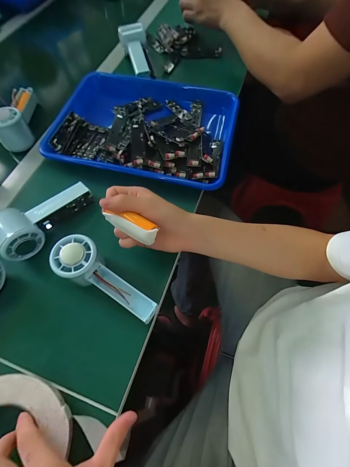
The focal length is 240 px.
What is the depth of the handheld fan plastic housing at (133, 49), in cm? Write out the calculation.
Edge pixels: (130, 24), (139, 76)
Real size ≈ 12.4 cm
Size in the image = √((139 − 130)² + (76 − 24)²) = 53 px
Distance from the camera = focal length × real size / size in the image = 240 × 12.4 / 53 = 56.2 cm
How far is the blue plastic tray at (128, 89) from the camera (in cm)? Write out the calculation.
Edge pixels: (60, 111), (231, 145)
Real size ≈ 35.1 cm
Size in the image = √((231 − 60)² + (145 − 111)²) = 174 px
Distance from the camera = focal length × real size / size in the image = 240 × 35.1 / 174 = 48.4 cm
